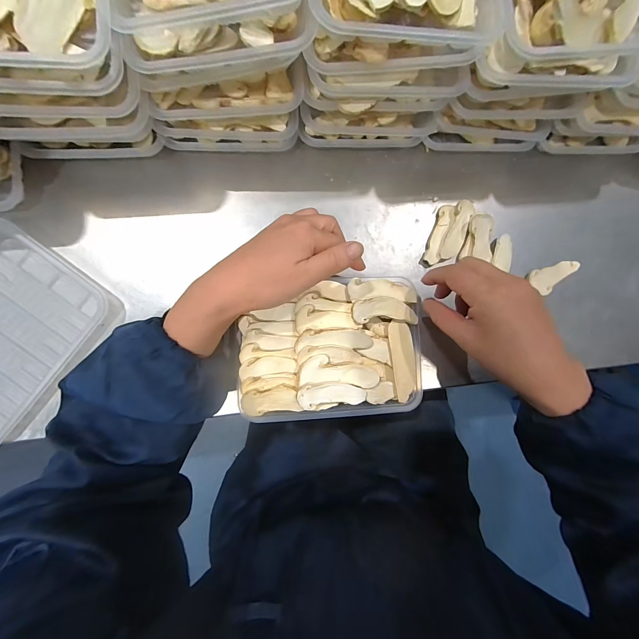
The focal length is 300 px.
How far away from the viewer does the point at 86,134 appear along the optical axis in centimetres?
25.0

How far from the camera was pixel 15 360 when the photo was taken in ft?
0.936

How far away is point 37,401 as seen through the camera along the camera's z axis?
10.79 inches

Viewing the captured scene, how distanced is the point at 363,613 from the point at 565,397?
205 mm

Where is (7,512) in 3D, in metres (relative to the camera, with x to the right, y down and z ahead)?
(-0.216, 0.133, 0.205)

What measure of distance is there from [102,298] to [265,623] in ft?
0.979

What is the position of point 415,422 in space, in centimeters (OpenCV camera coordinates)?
(13.0, 14.0, 40.4)

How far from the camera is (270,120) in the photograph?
0.931 feet

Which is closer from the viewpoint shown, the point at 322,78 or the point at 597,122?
the point at 322,78

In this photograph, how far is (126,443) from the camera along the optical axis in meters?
0.223

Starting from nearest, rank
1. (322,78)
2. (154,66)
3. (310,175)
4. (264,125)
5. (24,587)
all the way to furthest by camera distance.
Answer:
(24,587) < (154,66) < (322,78) < (264,125) < (310,175)

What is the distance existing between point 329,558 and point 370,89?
37.5cm

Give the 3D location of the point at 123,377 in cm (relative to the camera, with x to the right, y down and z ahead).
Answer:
(-14.2, 4.2, 21.5)

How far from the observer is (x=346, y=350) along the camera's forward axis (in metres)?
0.285

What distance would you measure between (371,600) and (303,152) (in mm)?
389

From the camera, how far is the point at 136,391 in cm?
21.5

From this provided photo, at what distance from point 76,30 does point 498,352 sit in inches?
14.45

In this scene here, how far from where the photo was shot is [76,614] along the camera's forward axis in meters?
0.158

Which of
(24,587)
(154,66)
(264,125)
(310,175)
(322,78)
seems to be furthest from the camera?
(310,175)

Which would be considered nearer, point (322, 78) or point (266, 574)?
point (266, 574)

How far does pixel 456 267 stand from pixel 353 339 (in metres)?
0.111

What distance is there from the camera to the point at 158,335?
22.3cm

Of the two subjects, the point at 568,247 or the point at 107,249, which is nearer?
the point at 107,249
